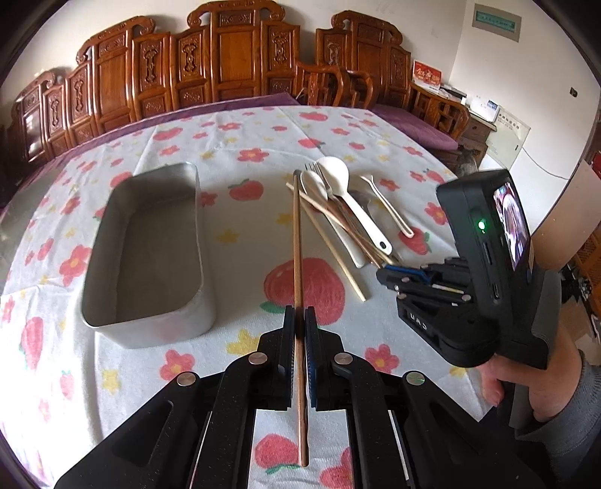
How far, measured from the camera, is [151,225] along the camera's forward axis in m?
0.26

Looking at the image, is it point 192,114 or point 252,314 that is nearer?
point 252,314

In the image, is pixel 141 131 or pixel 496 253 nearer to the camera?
pixel 496 253

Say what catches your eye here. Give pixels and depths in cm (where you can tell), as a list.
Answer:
- desk (240,123): 47.6 cm
- dark brown chopstick (296,240)
- metal tray (150,319): 13.4 cm

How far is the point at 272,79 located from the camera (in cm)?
98.7

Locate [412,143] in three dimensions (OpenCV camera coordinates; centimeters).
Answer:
(30.3, -30.3, 51.9)

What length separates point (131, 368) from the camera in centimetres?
15.1

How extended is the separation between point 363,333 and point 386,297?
4.9 centimetres

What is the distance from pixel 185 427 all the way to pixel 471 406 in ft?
0.84

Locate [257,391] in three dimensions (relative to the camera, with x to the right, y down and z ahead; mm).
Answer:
(-15, 47, 69)

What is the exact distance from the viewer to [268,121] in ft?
1.62

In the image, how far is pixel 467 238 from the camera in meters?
0.10

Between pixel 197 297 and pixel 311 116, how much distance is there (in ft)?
1.88

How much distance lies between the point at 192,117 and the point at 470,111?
5.422 feet

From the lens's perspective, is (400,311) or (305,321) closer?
(305,321)

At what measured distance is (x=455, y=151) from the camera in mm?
972

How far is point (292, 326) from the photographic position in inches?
4.05

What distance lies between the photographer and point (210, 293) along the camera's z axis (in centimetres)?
17.9
